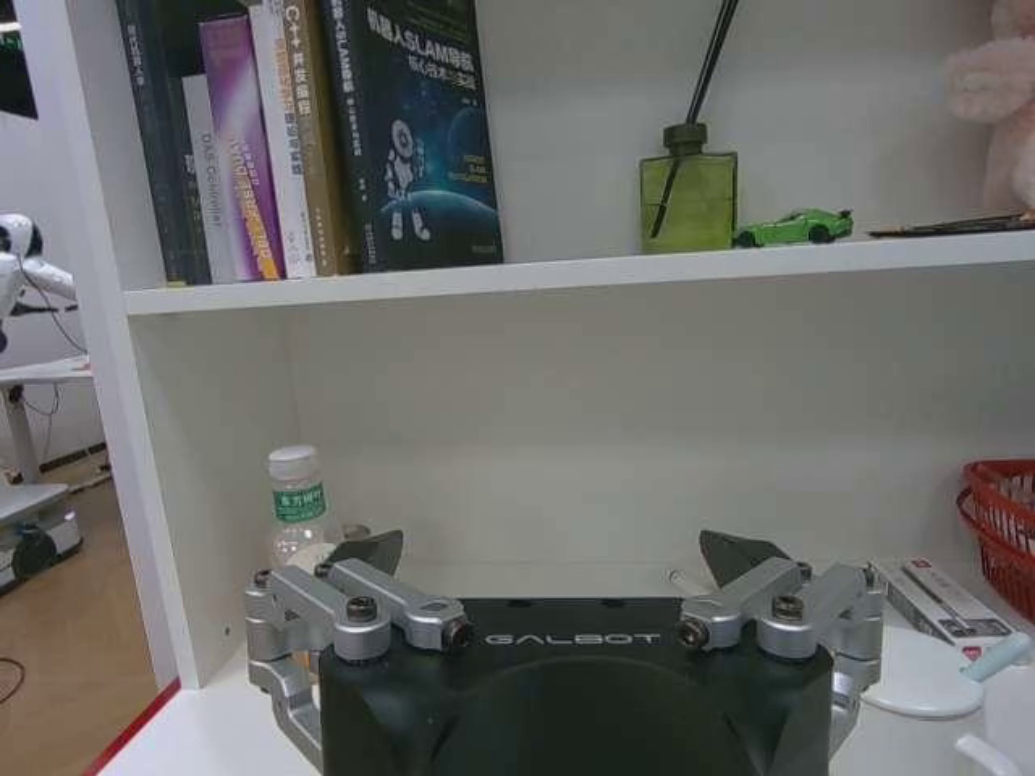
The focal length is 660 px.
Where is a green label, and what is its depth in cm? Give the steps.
Pixel: (293, 505)
Edge pixels: (276, 509), (323, 500)
Span in pixels = √((323 - 276)² + (509 - 500)²) = 48 px
True span ≈ 3.8 cm
Distance = focal length × true span / span in pixels = 660 × 3.8 / 48 = 52.2 cm
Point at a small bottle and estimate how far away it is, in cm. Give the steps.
Pixel: (688, 186)
Edge pixels: (641, 188), (736, 188)
Span in pixels = 736 - 641 = 95 px
True span ≈ 9.0 cm
Distance = focal length × true span / span in pixels = 660 × 9.0 / 95 = 62.5 cm
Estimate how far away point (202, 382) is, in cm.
57.8
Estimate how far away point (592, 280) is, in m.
0.435
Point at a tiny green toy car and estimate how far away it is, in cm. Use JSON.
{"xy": [828, 225], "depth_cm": 41.3}
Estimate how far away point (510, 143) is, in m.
0.654
